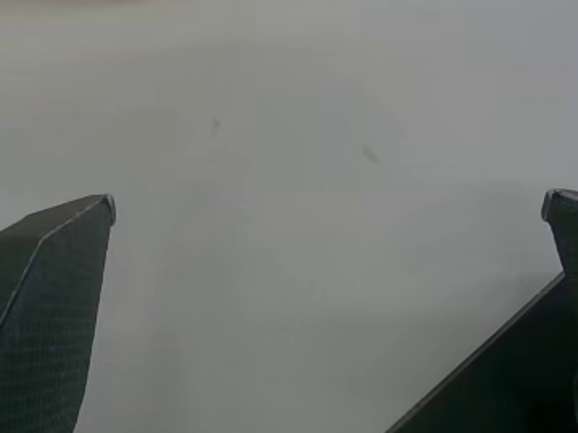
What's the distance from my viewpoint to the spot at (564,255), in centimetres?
It's roughly 9.9 cm from the lens.
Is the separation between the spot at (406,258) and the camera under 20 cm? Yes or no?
Yes.
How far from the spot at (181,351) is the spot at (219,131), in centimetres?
~5.0 cm
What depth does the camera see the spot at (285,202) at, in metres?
The spot at (285,202) sits about 0.128 m away.
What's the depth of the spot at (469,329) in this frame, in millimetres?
It's roughly 114 mm from the lens.
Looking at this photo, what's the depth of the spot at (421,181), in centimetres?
Close to 12.4 cm.
